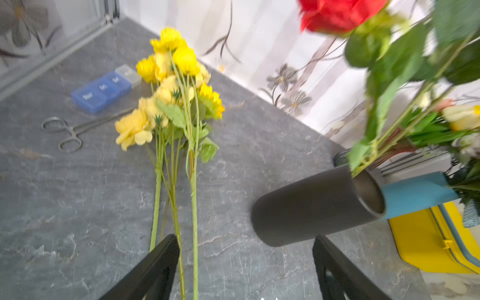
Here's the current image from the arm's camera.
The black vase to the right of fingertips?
Yes.
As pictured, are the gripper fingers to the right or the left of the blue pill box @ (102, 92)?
right
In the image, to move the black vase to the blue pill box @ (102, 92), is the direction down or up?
up
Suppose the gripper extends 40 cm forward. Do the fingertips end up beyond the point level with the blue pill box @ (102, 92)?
Yes.
